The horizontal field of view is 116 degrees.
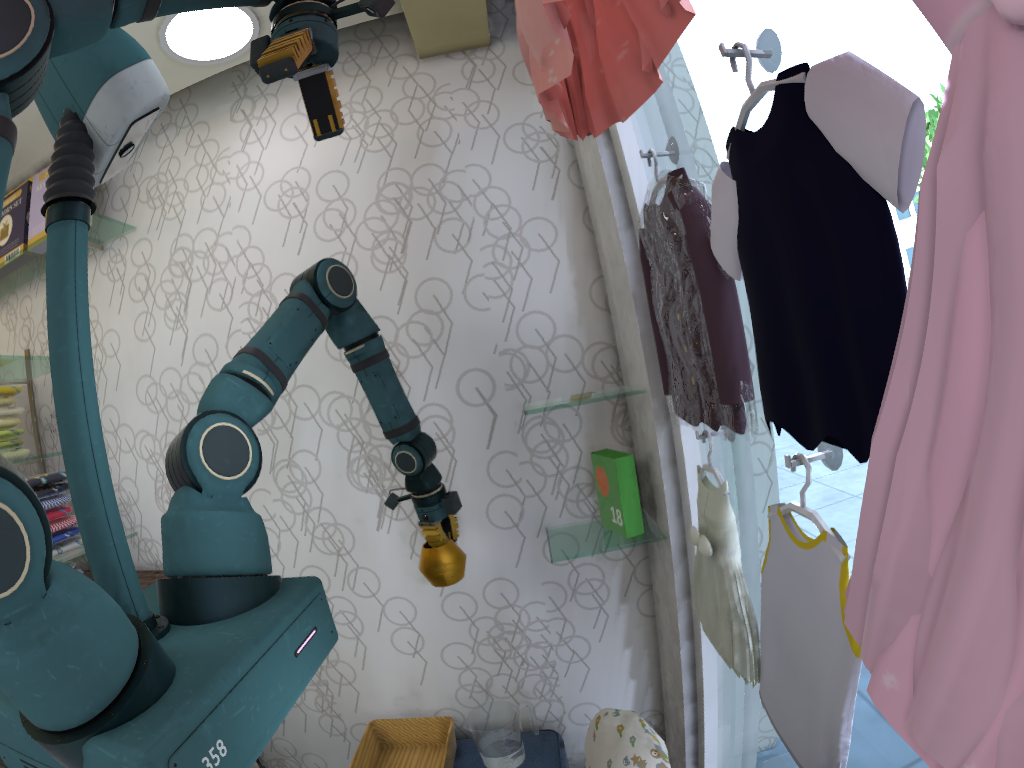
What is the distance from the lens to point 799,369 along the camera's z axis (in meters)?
0.38

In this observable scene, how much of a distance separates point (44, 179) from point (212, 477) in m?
1.27

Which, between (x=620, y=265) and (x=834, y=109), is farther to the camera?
(x=620, y=265)

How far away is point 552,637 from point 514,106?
1259mm

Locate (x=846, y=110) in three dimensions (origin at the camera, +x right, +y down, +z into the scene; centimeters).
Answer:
(20.6, -16.9, 23.2)

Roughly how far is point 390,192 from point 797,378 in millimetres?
971

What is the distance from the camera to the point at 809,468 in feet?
1.29

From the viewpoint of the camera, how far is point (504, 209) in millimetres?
1076

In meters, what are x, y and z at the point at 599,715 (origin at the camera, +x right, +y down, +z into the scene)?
(0.136, 0.515, 0.661)

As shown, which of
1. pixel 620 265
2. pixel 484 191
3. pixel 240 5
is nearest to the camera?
pixel 240 5

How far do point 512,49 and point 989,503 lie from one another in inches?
51.39

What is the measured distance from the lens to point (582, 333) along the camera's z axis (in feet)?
3.54

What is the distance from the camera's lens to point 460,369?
108.6 centimetres

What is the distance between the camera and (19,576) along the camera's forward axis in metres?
0.21

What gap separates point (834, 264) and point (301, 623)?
0.61 m

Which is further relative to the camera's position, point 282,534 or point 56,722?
point 282,534

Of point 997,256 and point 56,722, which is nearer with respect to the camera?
point 997,256

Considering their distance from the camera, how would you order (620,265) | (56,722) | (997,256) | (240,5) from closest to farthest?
(997,256), (56,722), (240,5), (620,265)

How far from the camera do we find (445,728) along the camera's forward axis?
3.375 feet

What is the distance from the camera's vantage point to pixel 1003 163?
0.07m

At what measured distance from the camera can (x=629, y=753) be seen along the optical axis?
1.779 ft

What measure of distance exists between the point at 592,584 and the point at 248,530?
808mm

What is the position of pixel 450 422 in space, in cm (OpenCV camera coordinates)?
(-13.3, 8.3, 108.9)
